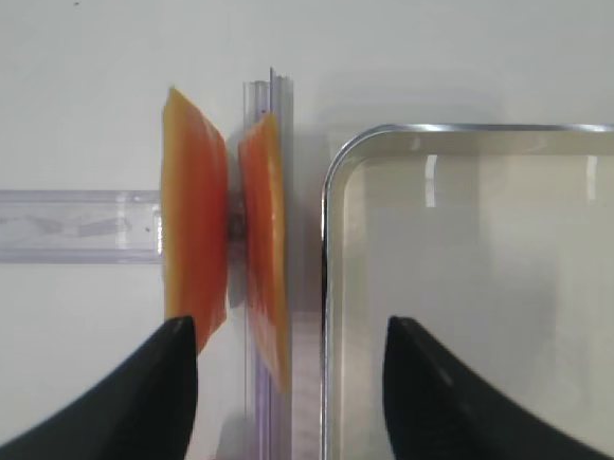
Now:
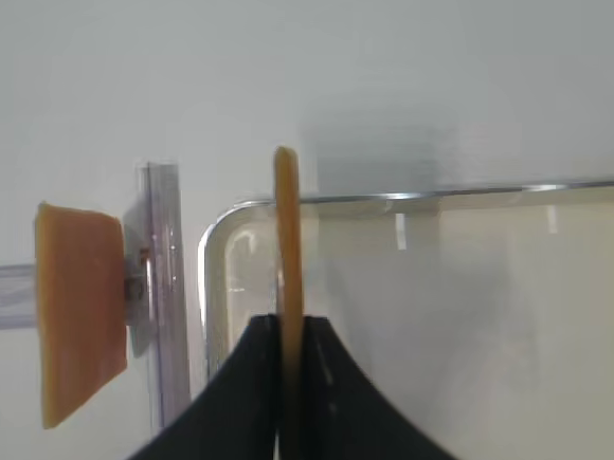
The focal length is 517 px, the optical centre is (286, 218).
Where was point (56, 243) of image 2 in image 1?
[186, 141]
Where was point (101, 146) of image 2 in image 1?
[205, 55]
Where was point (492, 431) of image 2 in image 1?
out of view
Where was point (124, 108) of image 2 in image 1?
[235, 10]
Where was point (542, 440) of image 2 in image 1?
out of view
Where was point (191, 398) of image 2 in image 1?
[291, 360]
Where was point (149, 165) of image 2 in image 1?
[261, 82]
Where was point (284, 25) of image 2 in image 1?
out of view
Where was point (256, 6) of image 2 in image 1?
out of view
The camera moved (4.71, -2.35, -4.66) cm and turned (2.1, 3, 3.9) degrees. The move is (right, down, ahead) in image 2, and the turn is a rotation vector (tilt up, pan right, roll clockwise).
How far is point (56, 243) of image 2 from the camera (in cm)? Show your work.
Same point in image 1: (186, 141)
Lens distortion: small
Corrected for the turn = (186, 141) rotated by (-2.1, -3, -3.9) degrees = (154, 167)
Shift in x = 154 - 56 = 98 px
Pixels from centre = 154 - 286 = -132 px
Depth = (focal length * move right - pixels from centre * move ahead) / shift = (517 * 4.71 - (-132) * (-4.66)) / 98 = (2435.07 - 615.12) / 98 = 1819.95 / 98 = 18.6 cm
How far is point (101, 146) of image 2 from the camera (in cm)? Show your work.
Same point in image 1: (205, 55)
Lens distortion: small
Corrected for the turn = (205, 55) rotated by (-2.1, -3, -3.9) degrees = (168, 81)
Shift in x = 168 - 101 = 67 px
Pixels from centre = 168 - 286 = -118 px
Depth = (focal length * move right - pixels from centre * move ahead) / shift = (517 * 4.71 - (-118) * (-4.66)) / 67 = (2435.07 - 549.88) / 67 = 1885.19 / 67 = 28.1 cm
